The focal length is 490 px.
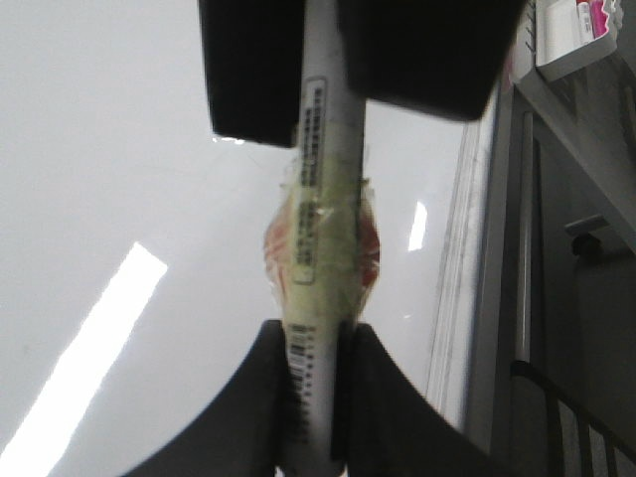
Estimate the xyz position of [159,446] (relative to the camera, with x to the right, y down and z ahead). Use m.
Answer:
(-0.065, 0.093, 0.202)

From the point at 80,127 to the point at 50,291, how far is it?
0.399ft

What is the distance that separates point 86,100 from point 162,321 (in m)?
0.180

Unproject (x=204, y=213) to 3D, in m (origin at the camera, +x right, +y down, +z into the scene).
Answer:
(-0.065, -0.003, 0.281)

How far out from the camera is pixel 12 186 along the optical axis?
0.283 meters

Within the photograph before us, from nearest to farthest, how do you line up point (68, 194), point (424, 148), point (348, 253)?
point (348, 253)
point (68, 194)
point (424, 148)

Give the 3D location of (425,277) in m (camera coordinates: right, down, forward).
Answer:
(0.057, 0.032, 0.262)

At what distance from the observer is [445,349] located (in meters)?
0.232

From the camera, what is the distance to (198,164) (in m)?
0.307

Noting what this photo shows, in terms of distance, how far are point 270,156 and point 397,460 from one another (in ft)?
0.880

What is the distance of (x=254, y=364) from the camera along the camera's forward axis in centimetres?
9.1

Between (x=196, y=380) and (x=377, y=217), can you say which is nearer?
(x=196, y=380)

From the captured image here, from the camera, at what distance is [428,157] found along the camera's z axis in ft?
1.087

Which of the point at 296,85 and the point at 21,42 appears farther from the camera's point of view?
the point at 21,42

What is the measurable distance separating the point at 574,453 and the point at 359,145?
1.114ft

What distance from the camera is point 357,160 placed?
9.5 centimetres

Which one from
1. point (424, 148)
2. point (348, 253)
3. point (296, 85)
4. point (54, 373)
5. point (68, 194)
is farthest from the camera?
point (424, 148)

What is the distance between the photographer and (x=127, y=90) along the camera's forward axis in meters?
0.343

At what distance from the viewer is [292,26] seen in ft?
0.348

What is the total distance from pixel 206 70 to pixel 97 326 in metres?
0.162

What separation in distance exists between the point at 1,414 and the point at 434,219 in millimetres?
235

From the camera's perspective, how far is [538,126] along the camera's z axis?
0.610 m
